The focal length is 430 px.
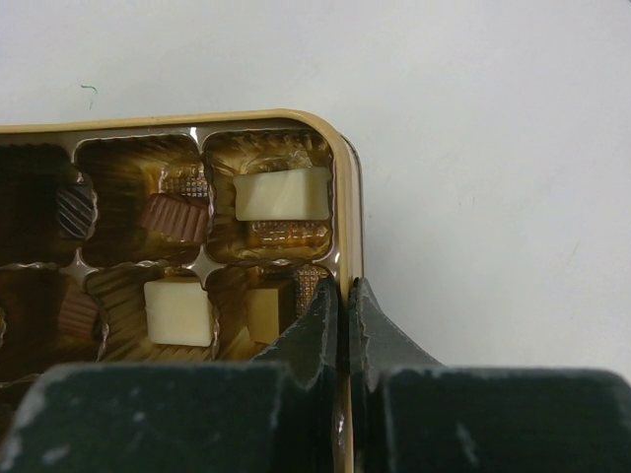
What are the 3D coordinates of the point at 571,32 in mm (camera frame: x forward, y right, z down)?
(353, 224, -179)

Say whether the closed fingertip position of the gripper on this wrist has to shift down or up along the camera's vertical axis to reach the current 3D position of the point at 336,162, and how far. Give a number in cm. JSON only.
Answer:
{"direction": "up", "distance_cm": 4.2}

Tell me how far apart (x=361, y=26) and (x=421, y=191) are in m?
0.139

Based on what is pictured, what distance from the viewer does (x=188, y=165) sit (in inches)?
7.06

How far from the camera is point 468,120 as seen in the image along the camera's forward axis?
1.051 feet

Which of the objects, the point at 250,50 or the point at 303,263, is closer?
the point at 303,263

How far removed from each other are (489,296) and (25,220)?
27.0 centimetres

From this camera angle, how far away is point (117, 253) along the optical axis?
0.187 m

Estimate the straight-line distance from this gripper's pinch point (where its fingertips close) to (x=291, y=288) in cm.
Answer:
3.8

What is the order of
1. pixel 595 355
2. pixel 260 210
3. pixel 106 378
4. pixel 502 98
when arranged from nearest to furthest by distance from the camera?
pixel 106 378
pixel 260 210
pixel 595 355
pixel 502 98

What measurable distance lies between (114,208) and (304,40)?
0.669 ft

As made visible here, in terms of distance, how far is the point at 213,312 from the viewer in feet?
0.585

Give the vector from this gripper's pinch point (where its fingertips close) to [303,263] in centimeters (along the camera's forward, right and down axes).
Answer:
(2.3, -1.5, -0.6)

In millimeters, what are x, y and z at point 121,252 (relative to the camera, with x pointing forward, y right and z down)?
(188, -82, 7)

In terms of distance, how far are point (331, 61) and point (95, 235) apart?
0.702ft

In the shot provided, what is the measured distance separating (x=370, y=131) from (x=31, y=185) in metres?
0.206

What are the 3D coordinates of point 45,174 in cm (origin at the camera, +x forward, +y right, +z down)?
(19.2, -11.5, -2.6)

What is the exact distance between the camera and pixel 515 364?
28.1 cm

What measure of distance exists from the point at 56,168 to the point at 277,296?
109 mm

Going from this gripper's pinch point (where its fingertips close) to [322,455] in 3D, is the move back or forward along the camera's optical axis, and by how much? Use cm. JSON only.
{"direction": "back", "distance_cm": 8.7}

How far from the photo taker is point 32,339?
0.642 ft

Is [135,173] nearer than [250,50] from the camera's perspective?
Yes

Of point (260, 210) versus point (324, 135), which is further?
point (260, 210)

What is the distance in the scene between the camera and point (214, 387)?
0.034m

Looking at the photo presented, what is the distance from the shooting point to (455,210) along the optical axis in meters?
0.302

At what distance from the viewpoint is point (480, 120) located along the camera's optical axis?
32.2cm

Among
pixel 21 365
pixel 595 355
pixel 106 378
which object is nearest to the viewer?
pixel 106 378
